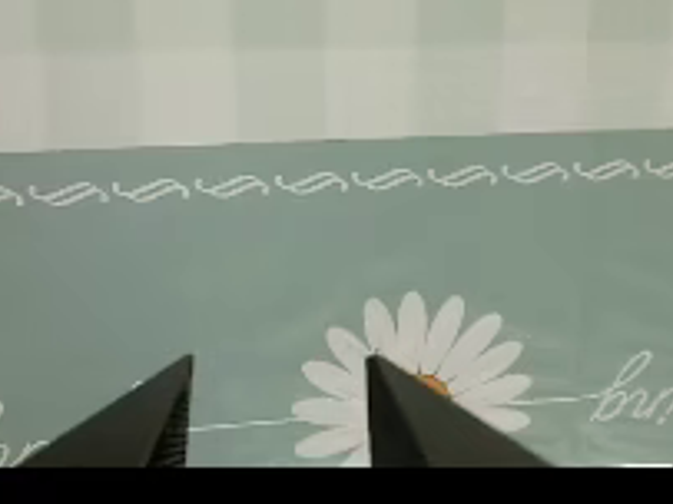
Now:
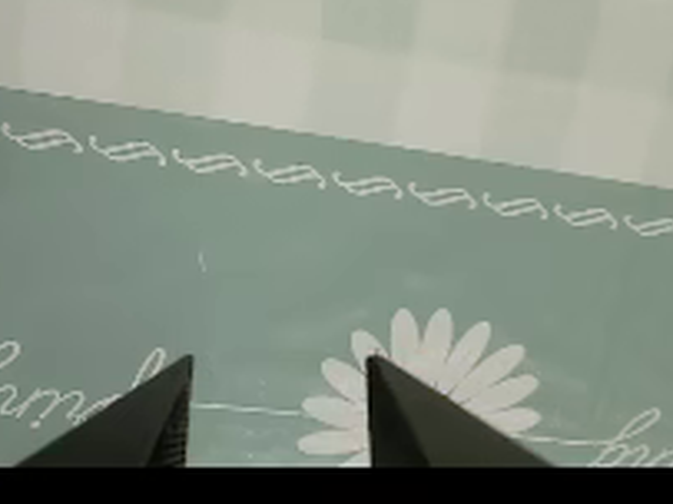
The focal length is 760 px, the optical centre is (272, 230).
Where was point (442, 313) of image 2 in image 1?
[412, 295]
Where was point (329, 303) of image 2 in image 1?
[298, 306]
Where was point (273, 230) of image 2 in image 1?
[227, 244]
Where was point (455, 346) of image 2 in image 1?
[431, 326]
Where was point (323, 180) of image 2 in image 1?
[266, 187]
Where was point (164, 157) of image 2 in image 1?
[105, 193]
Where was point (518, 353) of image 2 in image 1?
[496, 322]
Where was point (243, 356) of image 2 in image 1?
[223, 373]
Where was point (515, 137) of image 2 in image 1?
[448, 109]
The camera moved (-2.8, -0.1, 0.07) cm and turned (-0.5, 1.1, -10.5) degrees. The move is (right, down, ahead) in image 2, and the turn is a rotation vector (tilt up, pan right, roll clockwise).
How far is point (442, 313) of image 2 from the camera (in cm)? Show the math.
In image 1: (412, 295)
Lens distortion: small
Without the rotation = (412, 295) rotated by (0.5, -1.1, 10.5) degrees = (383, 311)
Parallax in x = 383 - 442 = -59 px
Pixels from centre = 383 - 272 = 111 px
Depth = (focal length * move right - pixels from centre * move ahead) / parallax = (760 * (-2.8) - 111 * 0.07) / (-59) = (-2128 - 7.77) / (-59) = -2135.77 / (-59) = 36.2 cm
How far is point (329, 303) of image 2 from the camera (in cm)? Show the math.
In image 1: (298, 306)
Lens distortion: small
Without the rotation = (298, 306) rotated by (0.5, -1.1, 10.5) degrees = (270, 301)
Parallax in x = 270 - 329 = -59 px
Pixels from centre = 270 - 272 = -2 px
Depth = (focal length * move right - pixels from centre * move ahead) / parallax = (760 * (-2.8) - (-2) * 0.07) / (-59) = (-2128 - (-0.14)) / (-59) = -2127.86 / (-59) = 36.1 cm
